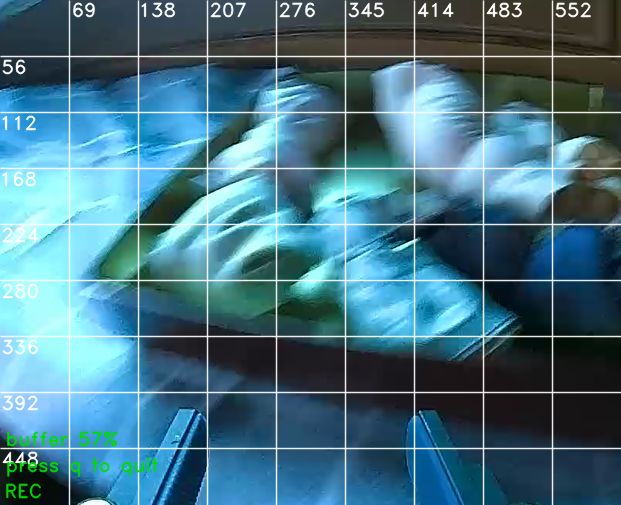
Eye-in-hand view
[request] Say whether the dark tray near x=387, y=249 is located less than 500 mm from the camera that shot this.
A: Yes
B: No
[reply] A
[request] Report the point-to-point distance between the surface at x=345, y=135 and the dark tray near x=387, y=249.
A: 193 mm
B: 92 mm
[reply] A
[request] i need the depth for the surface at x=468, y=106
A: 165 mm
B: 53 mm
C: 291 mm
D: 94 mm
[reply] C
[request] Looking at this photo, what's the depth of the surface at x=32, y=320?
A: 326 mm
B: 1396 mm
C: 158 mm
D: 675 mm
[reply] A
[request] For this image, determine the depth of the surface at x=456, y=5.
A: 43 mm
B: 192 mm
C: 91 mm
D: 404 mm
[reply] D
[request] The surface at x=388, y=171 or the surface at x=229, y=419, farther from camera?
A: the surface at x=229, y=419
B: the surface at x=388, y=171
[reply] B
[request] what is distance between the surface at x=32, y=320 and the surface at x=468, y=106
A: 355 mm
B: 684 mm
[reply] A
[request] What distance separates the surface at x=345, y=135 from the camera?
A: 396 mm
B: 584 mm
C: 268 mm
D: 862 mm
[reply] A
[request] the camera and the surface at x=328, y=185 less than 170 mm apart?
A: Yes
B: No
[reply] B
